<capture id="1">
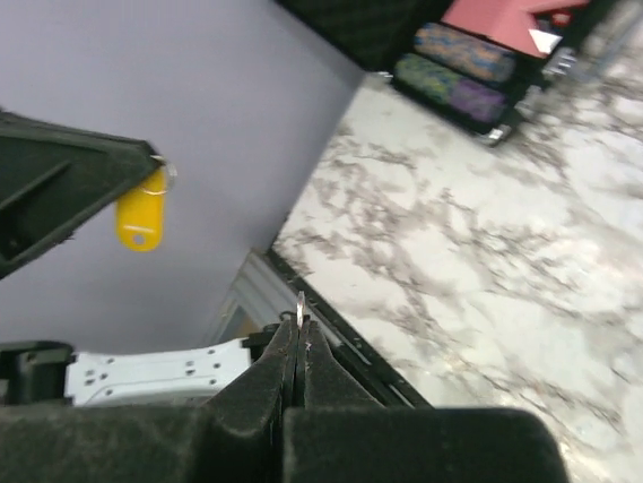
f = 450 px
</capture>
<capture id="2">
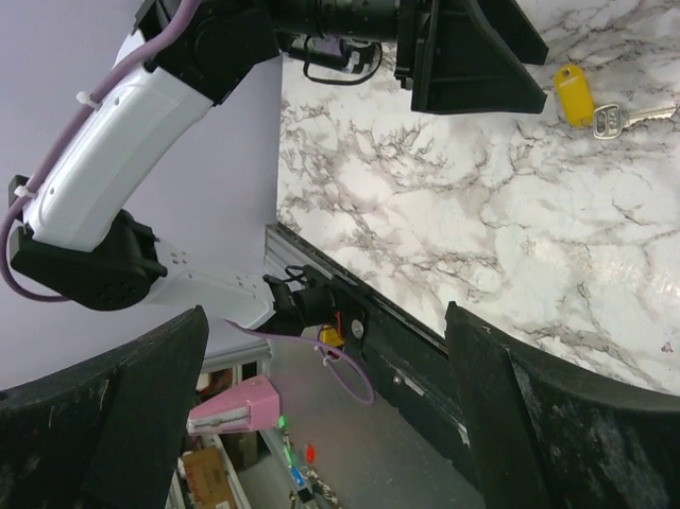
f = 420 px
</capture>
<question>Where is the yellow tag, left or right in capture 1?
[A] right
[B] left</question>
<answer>B</answer>
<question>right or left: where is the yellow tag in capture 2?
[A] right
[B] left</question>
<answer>A</answer>
